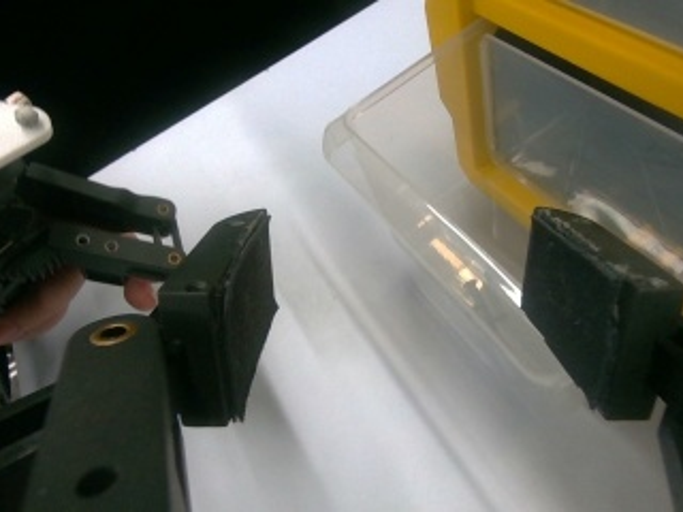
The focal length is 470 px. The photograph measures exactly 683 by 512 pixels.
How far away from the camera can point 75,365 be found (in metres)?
0.066

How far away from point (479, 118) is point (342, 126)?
8.1 centimetres

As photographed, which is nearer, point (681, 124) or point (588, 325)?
point (588, 325)

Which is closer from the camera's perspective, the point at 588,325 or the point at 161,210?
the point at 588,325

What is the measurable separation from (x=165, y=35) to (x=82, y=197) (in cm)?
32.7

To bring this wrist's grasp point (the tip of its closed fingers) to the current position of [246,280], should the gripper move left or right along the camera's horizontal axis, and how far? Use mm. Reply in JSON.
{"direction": "left", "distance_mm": 32}

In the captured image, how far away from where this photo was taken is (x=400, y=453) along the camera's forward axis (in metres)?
0.203

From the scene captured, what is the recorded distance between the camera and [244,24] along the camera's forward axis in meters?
0.458

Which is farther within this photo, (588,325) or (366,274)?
(366,274)

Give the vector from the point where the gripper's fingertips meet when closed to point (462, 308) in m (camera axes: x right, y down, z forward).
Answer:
(0.046, 0.020, 0.118)

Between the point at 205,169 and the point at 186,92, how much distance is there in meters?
0.175

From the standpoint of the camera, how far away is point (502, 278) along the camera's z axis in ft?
0.346

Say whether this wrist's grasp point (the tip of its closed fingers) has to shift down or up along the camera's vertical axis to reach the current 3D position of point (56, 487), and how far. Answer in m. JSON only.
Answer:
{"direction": "down", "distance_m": 0.017}

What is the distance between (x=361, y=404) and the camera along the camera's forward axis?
21.9 centimetres

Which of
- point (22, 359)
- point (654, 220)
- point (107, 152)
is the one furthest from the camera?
point (107, 152)

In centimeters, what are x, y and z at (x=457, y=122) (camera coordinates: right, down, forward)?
(5.6, -6.4, 22.1)

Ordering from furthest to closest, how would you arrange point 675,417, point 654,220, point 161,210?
point 161,210 → point 654,220 → point 675,417

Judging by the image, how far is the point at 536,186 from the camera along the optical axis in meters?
0.220

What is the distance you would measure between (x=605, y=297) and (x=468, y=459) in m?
0.142

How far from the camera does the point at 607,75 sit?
0.447 ft

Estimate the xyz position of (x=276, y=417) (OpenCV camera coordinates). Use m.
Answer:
(-0.032, 0.079, 0.229)

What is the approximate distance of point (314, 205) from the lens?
294mm

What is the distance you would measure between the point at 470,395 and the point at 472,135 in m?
0.122

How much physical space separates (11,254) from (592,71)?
0.674 feet

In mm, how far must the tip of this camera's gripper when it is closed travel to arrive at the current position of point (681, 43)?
105

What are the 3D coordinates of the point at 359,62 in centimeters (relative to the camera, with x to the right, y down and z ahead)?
(1.5, -15.1, 36.2)

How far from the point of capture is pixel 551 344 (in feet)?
0.299
